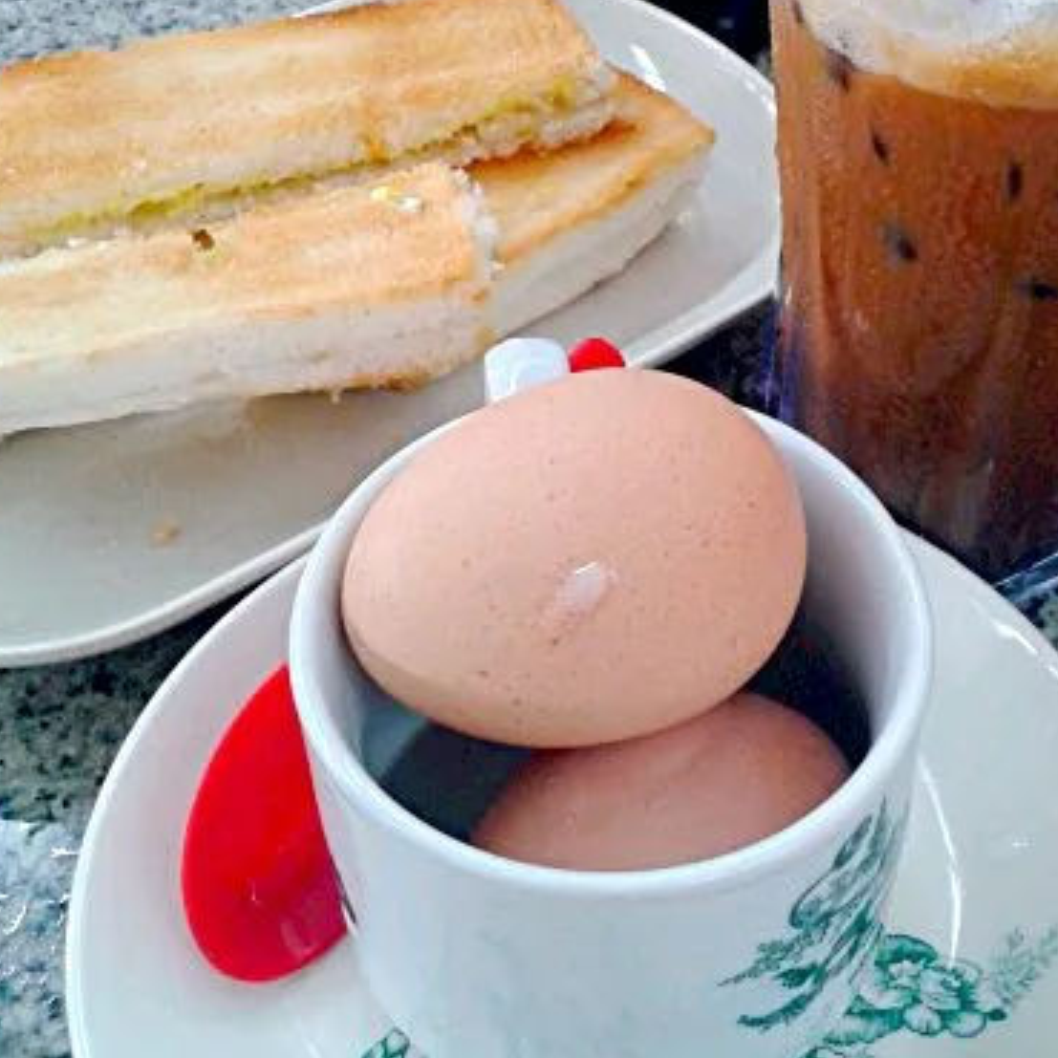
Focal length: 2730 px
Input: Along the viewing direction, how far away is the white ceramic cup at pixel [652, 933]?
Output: About 32.1 centimeters.
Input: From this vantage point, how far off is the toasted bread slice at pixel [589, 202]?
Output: Looks like 49.5 centimeters.
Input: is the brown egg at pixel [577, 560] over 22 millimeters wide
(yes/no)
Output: yes
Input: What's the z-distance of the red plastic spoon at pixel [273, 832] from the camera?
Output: Maybe 37.9 centimeters.
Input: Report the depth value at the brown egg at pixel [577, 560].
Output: That's 33.4 centimeters.
